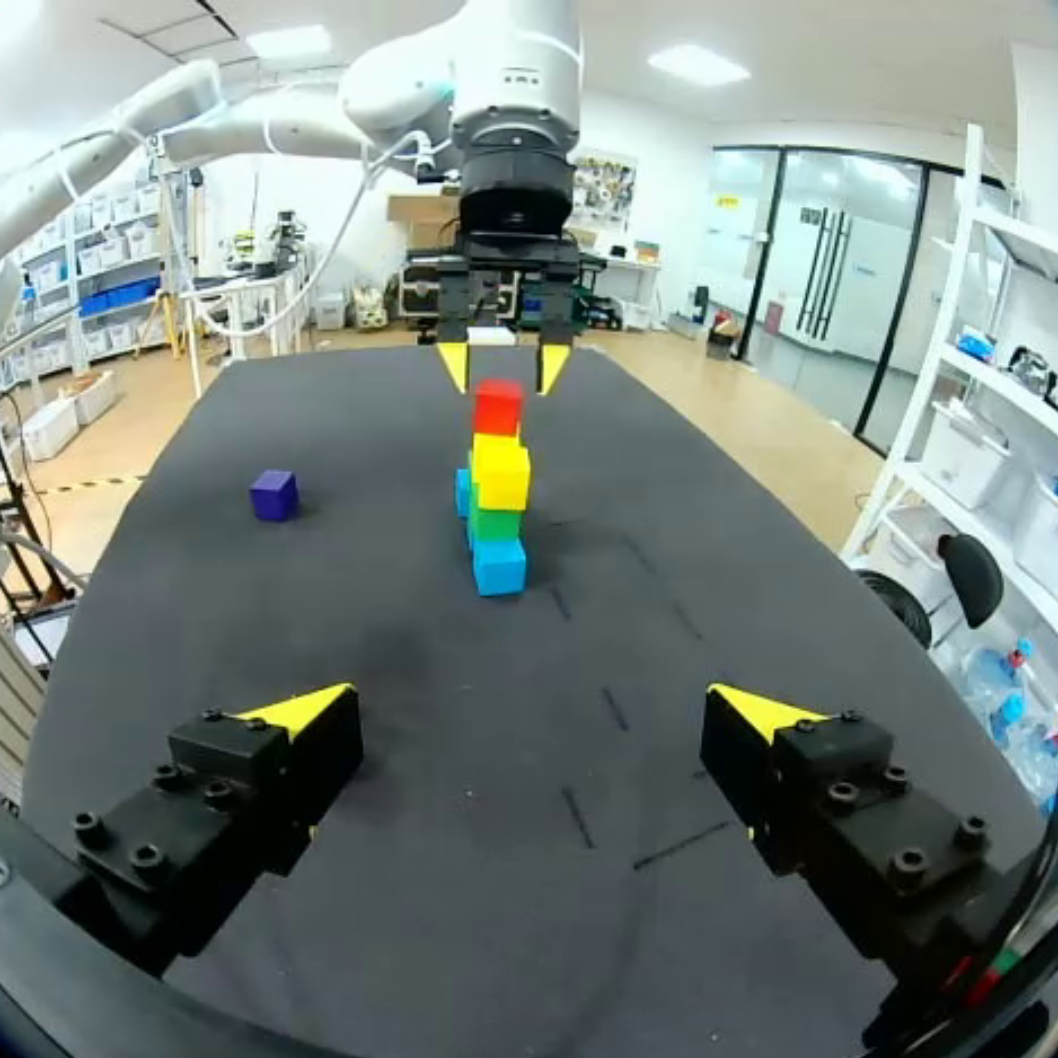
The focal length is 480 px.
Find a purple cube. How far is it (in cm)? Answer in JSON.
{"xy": [276, 490], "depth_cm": 33.7}
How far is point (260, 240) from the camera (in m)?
1.652
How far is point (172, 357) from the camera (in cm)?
303.2
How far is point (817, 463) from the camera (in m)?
2.489
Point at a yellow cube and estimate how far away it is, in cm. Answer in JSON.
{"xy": [501, 463], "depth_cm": 29.1}
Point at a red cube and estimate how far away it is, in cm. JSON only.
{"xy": [497, 395], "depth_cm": 30.6}
